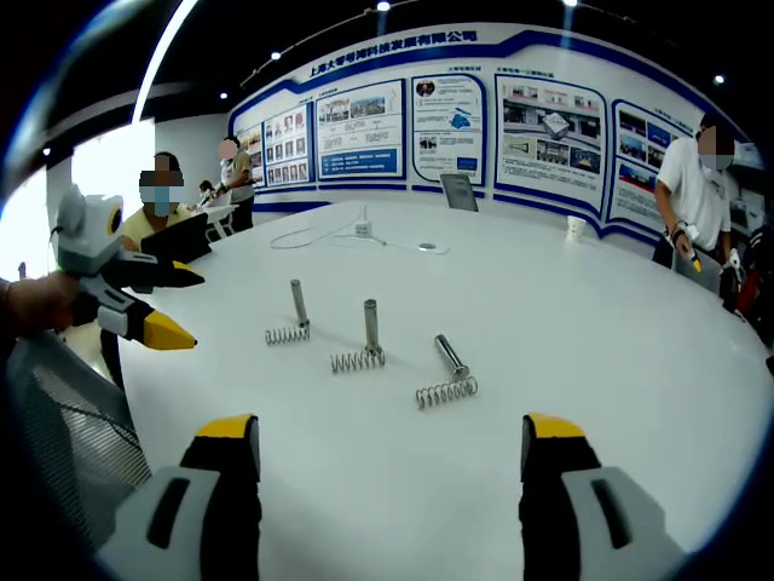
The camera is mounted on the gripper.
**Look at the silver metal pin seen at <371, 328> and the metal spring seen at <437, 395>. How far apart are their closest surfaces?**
0.06 m

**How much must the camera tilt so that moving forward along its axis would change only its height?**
62°

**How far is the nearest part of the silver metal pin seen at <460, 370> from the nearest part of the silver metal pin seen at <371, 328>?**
0.06 m

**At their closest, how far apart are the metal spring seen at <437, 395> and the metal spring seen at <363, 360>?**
0.05 m

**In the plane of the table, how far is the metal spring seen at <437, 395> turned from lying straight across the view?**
14°

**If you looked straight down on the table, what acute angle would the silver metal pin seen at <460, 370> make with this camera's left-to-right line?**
77°

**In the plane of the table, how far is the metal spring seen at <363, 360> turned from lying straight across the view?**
11°

